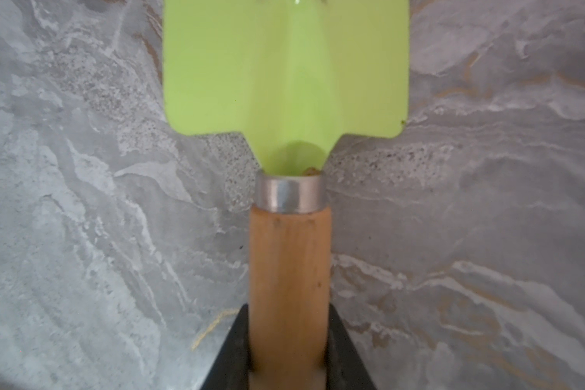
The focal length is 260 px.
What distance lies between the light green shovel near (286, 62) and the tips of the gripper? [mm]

82 mm

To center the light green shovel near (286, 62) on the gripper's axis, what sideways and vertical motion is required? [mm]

left: 2 mm / up: 81 mm

